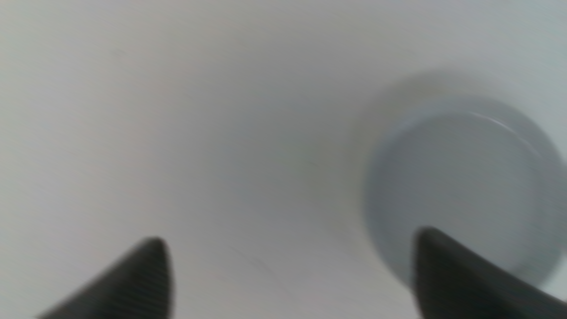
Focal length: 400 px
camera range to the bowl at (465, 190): 0.362 metres
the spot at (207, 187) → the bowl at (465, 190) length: 0.231 metres
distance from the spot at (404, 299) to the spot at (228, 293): 0.150 metres
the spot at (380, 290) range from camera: 0.345 metres
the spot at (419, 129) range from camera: 0.373 metres
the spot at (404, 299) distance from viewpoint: 0.344 metres
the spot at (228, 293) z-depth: 0.339 metres
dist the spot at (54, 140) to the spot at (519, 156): 0.421 metres
